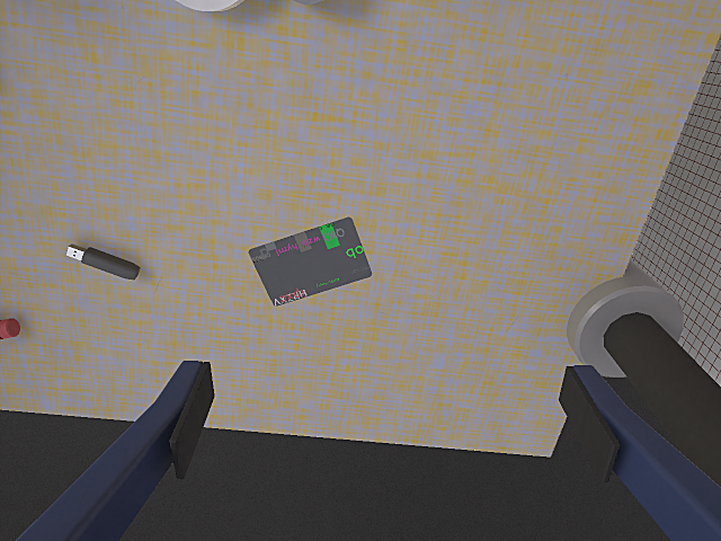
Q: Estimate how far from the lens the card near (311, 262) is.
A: 0.413 m
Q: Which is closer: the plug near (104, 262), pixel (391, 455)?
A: The plug near (104, 262)
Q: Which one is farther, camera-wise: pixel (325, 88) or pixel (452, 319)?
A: Pixel (452, 319)
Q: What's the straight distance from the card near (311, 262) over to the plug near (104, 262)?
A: 0.157 m
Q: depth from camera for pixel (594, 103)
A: 0.367 m
